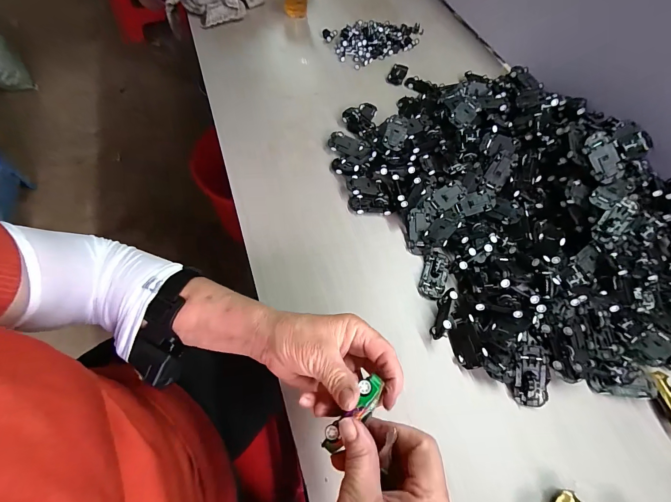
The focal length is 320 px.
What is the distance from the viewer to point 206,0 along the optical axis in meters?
0.639

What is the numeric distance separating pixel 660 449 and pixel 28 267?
62.2cm

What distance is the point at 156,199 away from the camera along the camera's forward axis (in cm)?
129.0

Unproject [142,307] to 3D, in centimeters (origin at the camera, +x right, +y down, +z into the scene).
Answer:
(-18.4, 5.4, 30.8)

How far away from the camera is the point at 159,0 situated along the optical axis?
1567 mm

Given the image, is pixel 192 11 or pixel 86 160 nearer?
pixel 192 11

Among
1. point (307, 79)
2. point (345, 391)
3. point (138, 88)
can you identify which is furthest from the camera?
point (138, 88)

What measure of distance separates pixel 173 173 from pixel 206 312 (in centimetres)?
116.7

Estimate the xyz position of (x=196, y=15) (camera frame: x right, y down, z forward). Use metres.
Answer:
(-0.282, -0.478, 0.655)

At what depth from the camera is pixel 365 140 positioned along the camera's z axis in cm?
51.9

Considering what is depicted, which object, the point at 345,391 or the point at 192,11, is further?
the point at 192,11

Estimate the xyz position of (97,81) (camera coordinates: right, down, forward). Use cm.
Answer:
(-109.1, -77.9, 148.1)

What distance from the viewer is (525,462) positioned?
1.064 ft

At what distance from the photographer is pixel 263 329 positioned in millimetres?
280

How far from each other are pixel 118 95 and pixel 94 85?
124mm

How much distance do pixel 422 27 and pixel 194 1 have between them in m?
0.476

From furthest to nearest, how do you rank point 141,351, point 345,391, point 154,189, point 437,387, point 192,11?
point 154,189 > point 192,11 > point 437,387 > point 141,351 > point 345,391

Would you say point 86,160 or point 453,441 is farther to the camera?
point 86,160

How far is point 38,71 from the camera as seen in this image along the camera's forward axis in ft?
4.943

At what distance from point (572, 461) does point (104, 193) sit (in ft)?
5.192

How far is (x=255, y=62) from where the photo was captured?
24.37 inches

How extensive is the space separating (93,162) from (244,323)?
1464 mm

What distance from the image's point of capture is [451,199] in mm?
449
